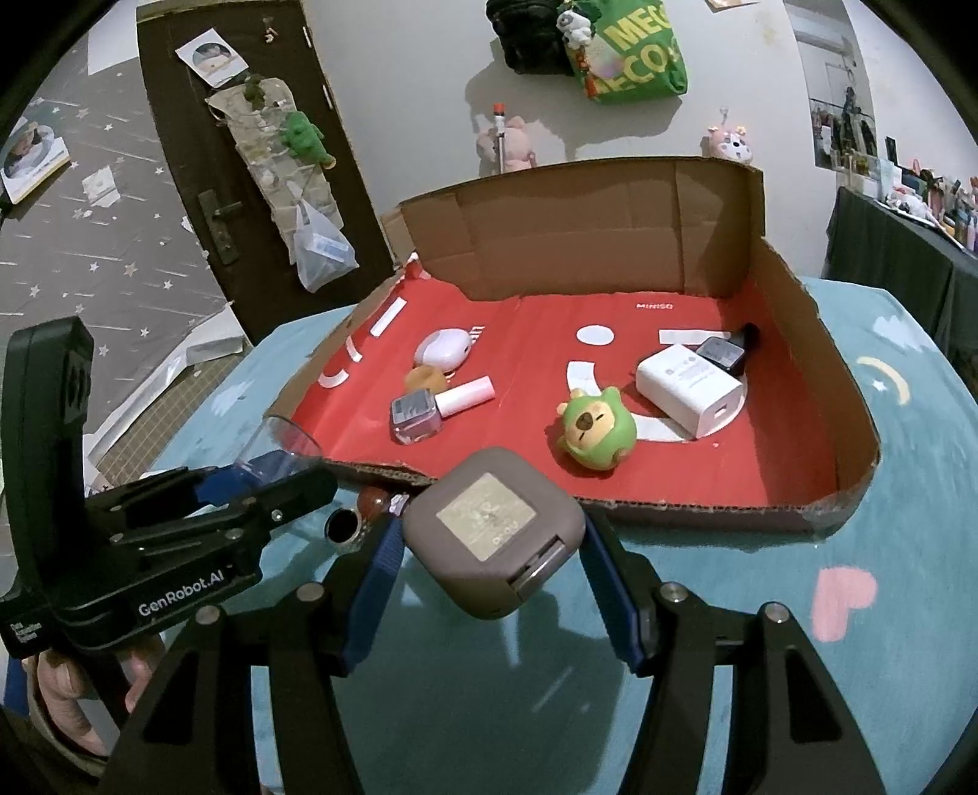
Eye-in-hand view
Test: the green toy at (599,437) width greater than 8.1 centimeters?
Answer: no
